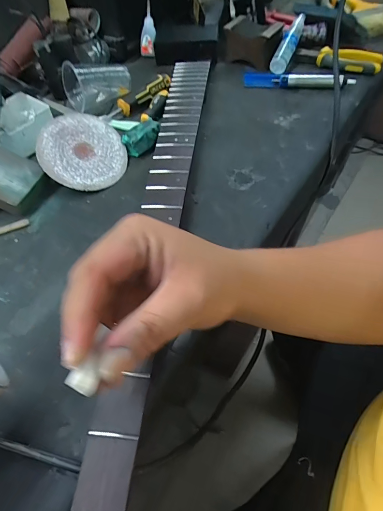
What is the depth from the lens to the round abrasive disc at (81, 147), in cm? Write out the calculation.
Edge pixels: (35, 154), (127, 154)
Physical span across the line of sight ≈ 12.7 cm
Span in pixels = 127 − 35 = 92 px
Focal length ≈ 330 px
Distance = focal length × physical span ÷ span in pixels = 330 × 12.7 ÷ 92 = 45.6 cm
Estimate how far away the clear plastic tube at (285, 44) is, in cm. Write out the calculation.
Edge pixels: (304, 14), (274, 74)
Physical span across the line of sight ≈ 12.2 cm
Span in pixels = √((304 − 274)² + (74 − 14)²) = 67 px
Distance = focal length × physical span ÷ span in pixels = 330 × 12.2 ÷ 67 = 60.1 cm
